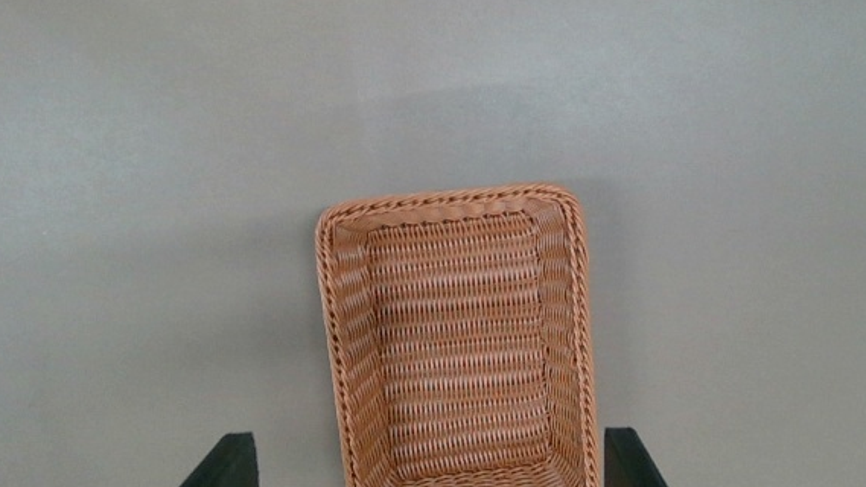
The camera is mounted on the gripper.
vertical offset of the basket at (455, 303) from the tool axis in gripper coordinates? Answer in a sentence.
Go 6.8 centimeters down.
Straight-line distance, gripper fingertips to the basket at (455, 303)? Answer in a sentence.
It's 43.3 centimeters.
